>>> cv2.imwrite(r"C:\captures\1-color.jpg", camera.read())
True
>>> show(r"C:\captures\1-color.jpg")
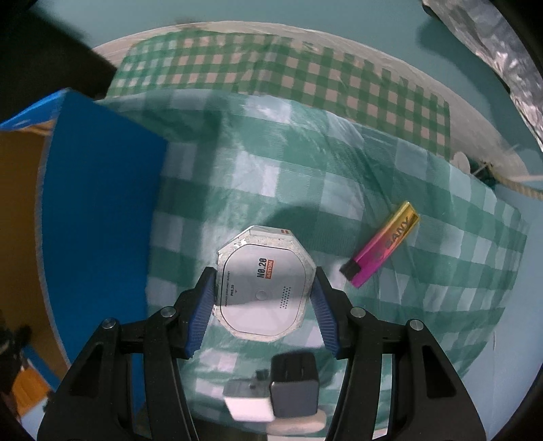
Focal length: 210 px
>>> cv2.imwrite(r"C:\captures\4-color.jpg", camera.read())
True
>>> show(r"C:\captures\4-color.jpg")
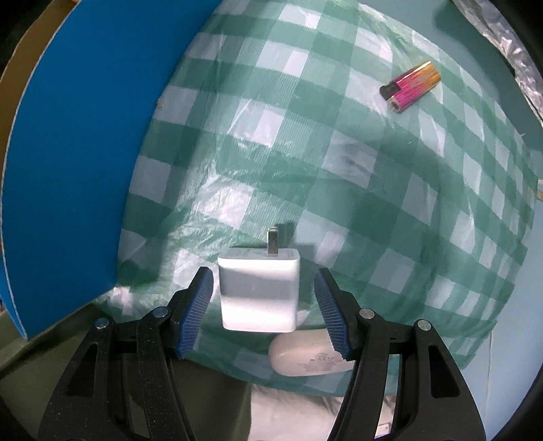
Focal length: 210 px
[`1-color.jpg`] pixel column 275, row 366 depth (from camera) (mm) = 149
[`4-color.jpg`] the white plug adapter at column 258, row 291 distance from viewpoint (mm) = 112
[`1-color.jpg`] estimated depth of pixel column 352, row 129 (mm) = 142
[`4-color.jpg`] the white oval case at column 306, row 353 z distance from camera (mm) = 116
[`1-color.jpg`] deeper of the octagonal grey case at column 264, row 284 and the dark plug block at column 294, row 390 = dark plug block
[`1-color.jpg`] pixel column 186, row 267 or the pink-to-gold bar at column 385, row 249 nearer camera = pink-to-gold bar at column 385, row 249
